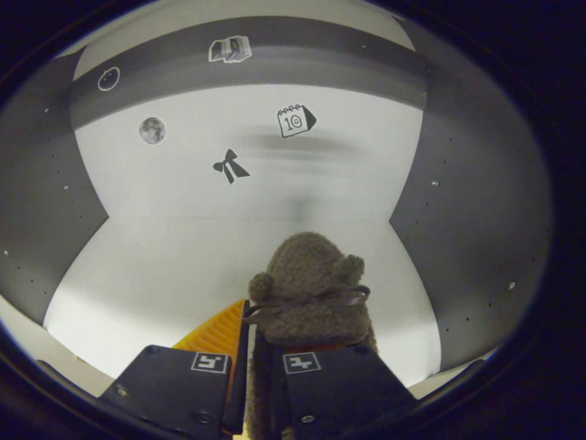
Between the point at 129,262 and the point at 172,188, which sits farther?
the point at 172,188

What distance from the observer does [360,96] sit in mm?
168

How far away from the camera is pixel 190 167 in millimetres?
207

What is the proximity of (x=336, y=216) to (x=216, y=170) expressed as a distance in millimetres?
180

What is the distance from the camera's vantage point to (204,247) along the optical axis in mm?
219

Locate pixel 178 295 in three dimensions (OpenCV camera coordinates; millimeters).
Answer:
(-110, 86, 155)

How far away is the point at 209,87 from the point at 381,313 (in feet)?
1.039

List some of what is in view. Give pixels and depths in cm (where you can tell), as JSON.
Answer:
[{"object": "fuzzy brown shoe", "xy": [312, 293]}, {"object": "white shelf", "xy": [160, 256], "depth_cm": 19.3}]

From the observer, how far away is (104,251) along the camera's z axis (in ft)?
0.566

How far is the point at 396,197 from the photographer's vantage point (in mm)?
267

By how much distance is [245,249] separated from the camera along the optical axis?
0.227 metres

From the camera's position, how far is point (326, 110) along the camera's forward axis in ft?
0.592

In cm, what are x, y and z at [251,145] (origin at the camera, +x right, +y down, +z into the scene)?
(-4.4, -9.6, 20.1)

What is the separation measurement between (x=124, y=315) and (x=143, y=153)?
221mm

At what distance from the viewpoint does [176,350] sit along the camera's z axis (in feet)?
0.174

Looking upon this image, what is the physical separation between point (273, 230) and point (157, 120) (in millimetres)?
221

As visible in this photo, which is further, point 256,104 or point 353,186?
point 353,186

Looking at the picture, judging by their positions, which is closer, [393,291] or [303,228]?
[393,291]
